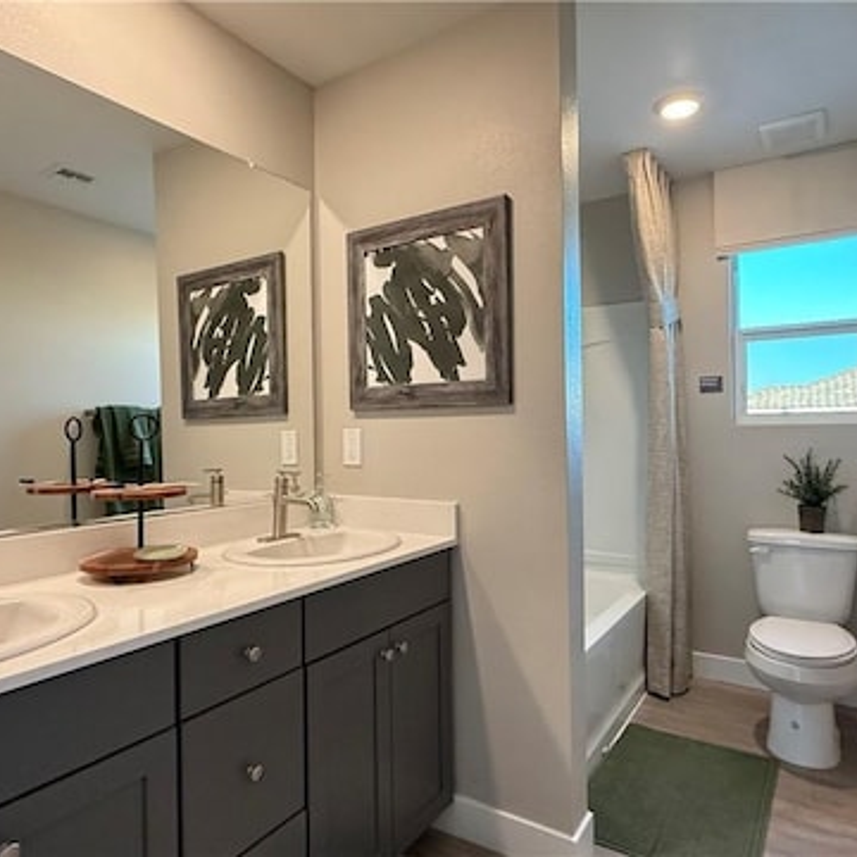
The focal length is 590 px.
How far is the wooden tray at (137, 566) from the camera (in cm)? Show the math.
Edge pixels: (79, 567), (196, 565)
True size: about 27.3 cm
Apparent size = sqrt((196 - 79)^2 + (567 - 565)^2) = 117 px
Depth = focal length * true size / apparent size = 590 * 27.3 / 117 = 137.7 cm
